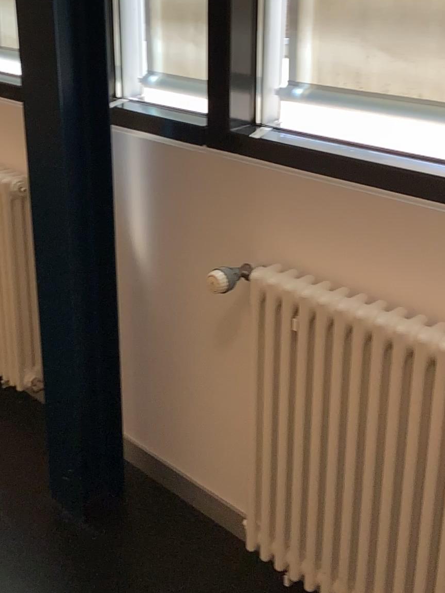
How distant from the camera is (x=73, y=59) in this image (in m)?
1.94

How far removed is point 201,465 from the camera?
246cm

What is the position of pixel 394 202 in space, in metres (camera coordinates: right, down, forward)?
(0.35, -0.19, 1.69)

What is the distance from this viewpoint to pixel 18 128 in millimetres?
2695

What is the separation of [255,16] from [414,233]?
637mm

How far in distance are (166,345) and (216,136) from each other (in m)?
0.68

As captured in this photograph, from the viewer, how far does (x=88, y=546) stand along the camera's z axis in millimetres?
2291

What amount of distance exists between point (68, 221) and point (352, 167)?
762 millimetres

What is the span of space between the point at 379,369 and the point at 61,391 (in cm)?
109

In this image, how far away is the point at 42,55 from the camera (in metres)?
1.93

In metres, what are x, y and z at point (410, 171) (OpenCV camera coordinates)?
(0.38, -0.26, 1.69)

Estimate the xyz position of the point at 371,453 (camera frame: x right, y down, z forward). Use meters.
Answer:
(0.31, 0.33, 1.80)

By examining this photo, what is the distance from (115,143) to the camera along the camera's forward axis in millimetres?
2083

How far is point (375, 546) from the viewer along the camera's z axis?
1.86m

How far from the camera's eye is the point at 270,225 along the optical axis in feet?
6.46

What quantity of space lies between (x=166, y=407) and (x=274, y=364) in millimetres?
637

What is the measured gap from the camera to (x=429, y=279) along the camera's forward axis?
5.50 feet
